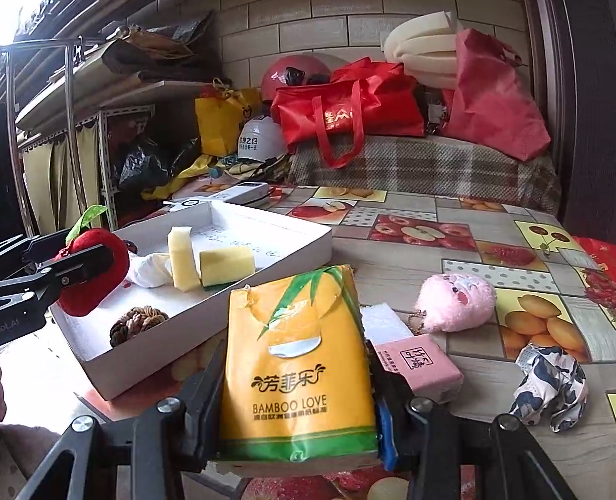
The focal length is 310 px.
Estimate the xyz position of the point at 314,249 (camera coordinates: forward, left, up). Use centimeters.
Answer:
(33.9, -0.8, 0.1)

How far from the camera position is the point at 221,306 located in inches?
9.57

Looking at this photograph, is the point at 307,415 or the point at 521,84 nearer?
the point at 307,415

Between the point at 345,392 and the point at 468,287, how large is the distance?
0.668 feet

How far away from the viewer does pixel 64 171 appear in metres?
1.083

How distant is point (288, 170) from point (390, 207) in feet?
1.519

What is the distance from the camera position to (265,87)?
921 millimetres

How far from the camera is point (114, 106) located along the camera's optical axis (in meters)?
0.924

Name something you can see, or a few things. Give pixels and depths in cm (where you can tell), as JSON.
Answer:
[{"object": "yellow tissue pack", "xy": [299, 368], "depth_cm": 8.7}, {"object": "pink plush toy", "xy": [457, 301], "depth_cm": 22.7}, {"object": "red packet", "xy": [615, 279]}, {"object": "crumpled patterned cloth", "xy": [548, 390]}, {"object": "white cloth", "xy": [149, 269], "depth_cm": 28.7}, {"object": "pink tissue packet", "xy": [422, 366], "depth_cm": 17.5}]

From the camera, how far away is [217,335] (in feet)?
0.816

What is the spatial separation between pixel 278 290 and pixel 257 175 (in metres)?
0.850

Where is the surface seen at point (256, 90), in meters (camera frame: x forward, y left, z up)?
(1.078, 0.197, 0.634)

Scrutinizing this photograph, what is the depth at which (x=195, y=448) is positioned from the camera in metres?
0.061

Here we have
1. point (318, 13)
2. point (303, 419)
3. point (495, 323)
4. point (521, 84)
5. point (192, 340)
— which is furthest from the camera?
point (318, 13)

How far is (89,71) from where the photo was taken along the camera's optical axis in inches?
25.39

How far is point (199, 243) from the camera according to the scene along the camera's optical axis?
0.430m

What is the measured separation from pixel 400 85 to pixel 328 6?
1.862 feet

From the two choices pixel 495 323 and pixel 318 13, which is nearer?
pixel 495 323
